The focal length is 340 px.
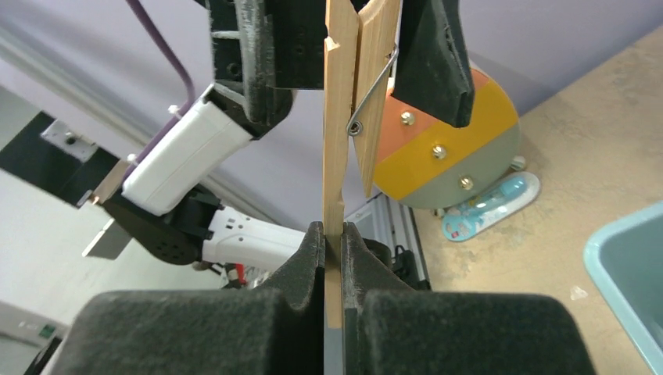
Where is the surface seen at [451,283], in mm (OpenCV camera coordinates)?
(174, 138, 520)

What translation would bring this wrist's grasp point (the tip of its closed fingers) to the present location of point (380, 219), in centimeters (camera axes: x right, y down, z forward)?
(9.3, 4.3, 58.6)

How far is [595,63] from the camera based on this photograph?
0.584 meters

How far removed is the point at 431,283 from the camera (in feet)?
1.791

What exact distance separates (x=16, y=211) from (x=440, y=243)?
107.42 inches

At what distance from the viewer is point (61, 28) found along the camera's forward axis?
0.563m

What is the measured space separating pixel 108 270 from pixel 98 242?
5.332ft

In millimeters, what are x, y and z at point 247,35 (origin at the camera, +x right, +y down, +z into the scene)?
(-28, -50, 106)

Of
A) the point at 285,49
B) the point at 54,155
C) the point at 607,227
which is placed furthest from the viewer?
the point at 54,155

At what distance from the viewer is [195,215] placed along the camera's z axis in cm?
42.5

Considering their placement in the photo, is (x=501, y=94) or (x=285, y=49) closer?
(x=285, y=49)

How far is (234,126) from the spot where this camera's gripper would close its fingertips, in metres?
0.192

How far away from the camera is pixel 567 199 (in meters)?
0.464

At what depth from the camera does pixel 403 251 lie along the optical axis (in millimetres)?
611

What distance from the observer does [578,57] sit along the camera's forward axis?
57.9 cm

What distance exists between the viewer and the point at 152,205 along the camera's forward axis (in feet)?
1.265

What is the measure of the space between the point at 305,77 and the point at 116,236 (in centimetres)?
119.2

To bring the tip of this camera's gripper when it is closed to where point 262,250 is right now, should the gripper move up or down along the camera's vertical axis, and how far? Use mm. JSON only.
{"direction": "down", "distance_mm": 59}

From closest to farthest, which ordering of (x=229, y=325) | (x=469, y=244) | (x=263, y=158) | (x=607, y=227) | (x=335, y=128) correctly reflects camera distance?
(x=229, y=325), (x=335, y=128), (x=607, y=227), (x=469, y=244), (x=263, y=158)

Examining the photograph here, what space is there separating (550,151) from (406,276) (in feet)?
0.994

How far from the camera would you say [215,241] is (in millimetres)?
425

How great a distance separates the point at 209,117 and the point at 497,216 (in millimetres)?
439

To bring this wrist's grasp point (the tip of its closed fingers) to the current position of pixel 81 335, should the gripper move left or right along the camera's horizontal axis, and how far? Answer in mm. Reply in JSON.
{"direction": "left", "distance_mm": 23}

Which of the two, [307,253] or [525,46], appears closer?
[307,253]

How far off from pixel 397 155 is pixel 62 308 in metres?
2.646

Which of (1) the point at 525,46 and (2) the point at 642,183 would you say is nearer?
(2) the point at 642,183

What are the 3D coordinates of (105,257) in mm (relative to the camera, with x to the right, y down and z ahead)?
(-775, 215, 1123)
